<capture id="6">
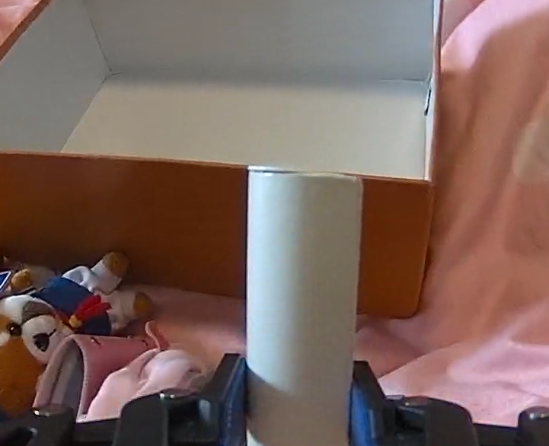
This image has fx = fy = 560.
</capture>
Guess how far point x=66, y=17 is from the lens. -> 0.428 metres
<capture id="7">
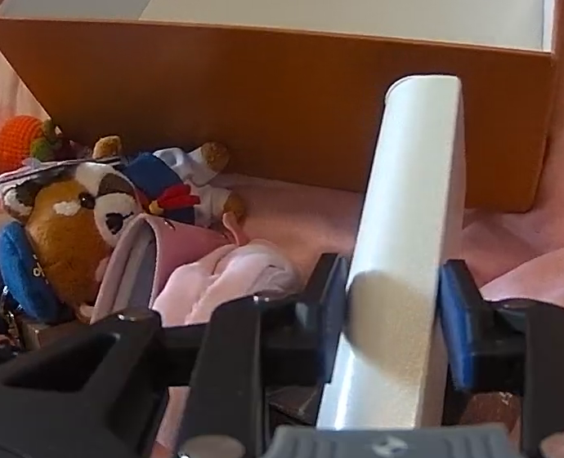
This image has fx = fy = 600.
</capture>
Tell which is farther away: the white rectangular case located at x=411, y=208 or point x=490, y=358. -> the white rectangular case located at x=411, y=208
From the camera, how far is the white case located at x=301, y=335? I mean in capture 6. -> 0.115 metres
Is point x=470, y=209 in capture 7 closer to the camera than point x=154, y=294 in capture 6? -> yes
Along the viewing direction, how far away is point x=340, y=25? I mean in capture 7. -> 0.386 metres
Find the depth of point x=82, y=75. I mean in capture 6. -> 0.467 metres
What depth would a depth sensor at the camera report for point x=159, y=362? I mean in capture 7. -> 0.093 metres
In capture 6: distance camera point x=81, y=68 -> 0.463 metres
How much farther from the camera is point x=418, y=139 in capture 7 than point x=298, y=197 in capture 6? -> 0.038 metres
